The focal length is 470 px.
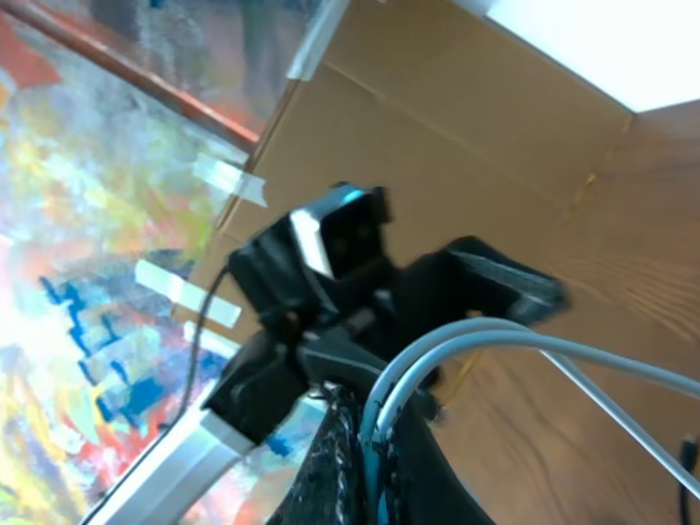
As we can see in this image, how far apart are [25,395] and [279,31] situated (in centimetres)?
93.0

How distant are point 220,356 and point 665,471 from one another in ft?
2.609

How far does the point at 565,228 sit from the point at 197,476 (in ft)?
2.634

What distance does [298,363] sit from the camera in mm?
342

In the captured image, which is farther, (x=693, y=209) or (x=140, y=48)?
(x=140, y=48)

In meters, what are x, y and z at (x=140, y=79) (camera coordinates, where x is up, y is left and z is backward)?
(0.349, 0.399, -0.903)

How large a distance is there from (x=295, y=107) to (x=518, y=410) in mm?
669

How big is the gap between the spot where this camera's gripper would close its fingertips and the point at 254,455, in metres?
1.061

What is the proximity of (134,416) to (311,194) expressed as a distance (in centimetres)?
61.9

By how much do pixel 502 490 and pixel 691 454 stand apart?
29.8cm

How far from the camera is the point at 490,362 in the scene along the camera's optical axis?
915 mm

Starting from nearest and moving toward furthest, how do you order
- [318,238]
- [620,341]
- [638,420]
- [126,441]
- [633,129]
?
[318,238] → [638,420] → [620,341] → [633,129] → [126,441]

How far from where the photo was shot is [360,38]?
879mm

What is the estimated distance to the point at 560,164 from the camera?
3.005ft

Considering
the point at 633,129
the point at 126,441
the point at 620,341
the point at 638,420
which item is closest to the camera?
the point at 638,420

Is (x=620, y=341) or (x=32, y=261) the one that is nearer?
(x=620, y=341)

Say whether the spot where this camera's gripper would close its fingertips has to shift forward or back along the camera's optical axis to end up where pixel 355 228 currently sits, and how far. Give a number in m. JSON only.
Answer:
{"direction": "forward", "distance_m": 0.173}

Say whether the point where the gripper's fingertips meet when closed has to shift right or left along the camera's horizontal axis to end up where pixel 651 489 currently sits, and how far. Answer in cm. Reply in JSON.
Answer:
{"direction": "right", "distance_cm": 30.2}

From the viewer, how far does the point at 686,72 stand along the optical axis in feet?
2.267

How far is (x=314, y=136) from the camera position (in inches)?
36.00

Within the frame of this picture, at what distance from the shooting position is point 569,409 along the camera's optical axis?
0.640m

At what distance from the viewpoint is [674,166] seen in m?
0.698

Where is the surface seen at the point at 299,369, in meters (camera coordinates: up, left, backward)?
(-0.077, 0.036, -0.343)

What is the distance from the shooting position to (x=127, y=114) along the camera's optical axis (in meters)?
0.916

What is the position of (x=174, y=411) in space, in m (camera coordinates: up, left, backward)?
(-0.324, 0.380, -1.032)

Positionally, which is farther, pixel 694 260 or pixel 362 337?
pixel 694 260

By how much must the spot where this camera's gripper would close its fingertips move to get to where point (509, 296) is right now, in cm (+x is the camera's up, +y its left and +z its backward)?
(1.5, -8.9, -17.1)
